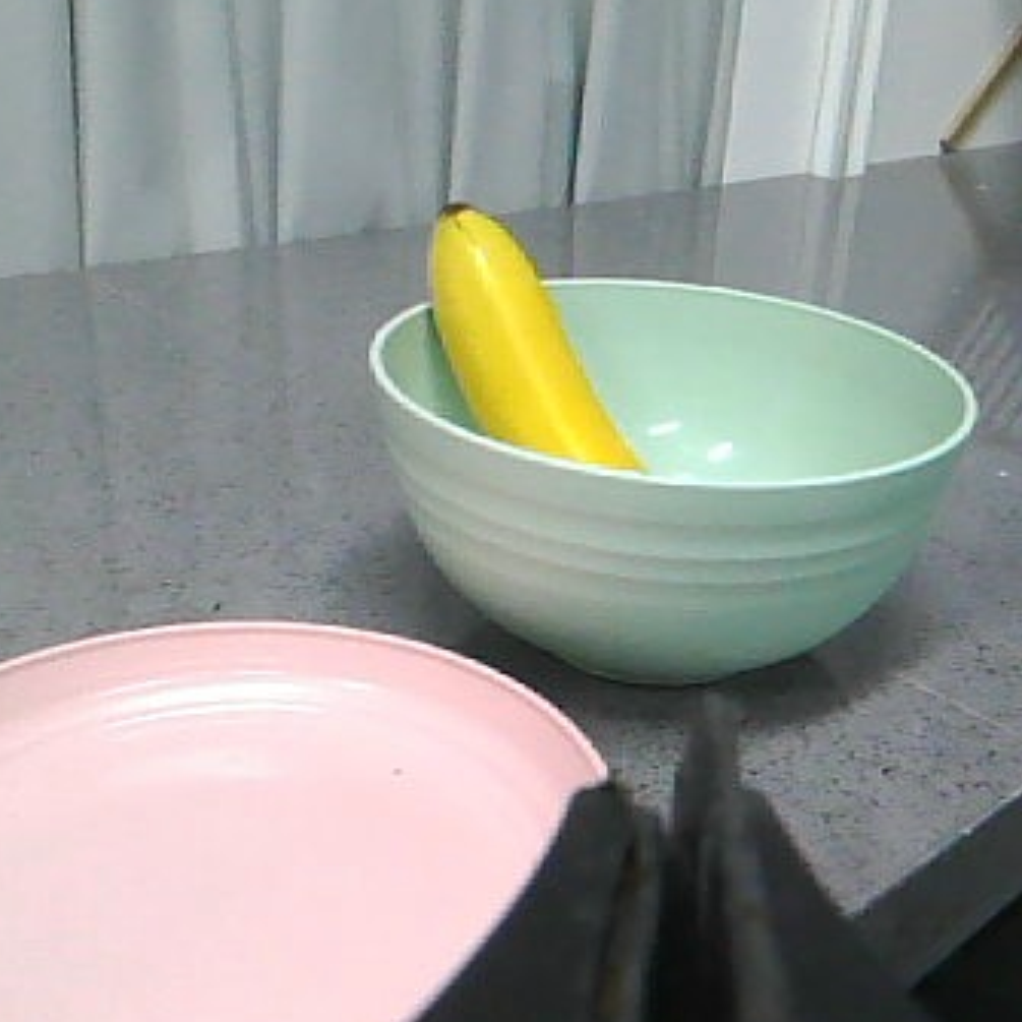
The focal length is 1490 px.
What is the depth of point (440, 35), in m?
0.975
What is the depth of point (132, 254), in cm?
87.7
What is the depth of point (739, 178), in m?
1.245
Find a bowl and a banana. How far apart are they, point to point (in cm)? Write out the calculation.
Bowl: at (794, 431), depth ≈ 57.0 cm
Banana: at (517, 364), depth ≈ 50.5 cm
Offset across the image ≈ 10.0 cm
Depth offset = 57.0 − 50.5 = 6.5 cm
Total distance = √(offset across the image² + depth offset²) = √(10.0² + 6.5²) = 11.9 cm
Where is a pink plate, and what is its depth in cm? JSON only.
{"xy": [105, 904], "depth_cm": 36.8}
